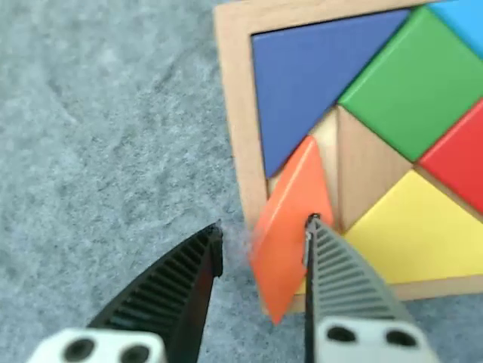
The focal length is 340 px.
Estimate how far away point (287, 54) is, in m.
0.106
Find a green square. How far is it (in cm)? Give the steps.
Position in the image: (414, 83)
Edges: (379, 53), (457, 120)
Span in the image = sqrt((457 - 379)^2 + (120 - 53)^2) = 103 px
Actual span ≈ 3.3 cm
Depth = focal length * actual span / span in the image = 340 * 3.3 / 103 = 10.9 cm
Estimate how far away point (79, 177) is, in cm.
12.7
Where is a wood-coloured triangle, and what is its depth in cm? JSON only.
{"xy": [369, 169], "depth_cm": 11.9}
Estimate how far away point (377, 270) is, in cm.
13.2
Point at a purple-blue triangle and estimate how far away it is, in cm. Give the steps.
Position in the image: (310, 72)
Edges: (266, 32), (339, 94)
Span in the image = sqrt((339 - 266)^2 + (94 - 32)^2) = 96 px
Actual span ≈ 3.0 cm
Depth = focal length * actual span / span in the image = 340 * 3.0 / 96 = 10.6 cm
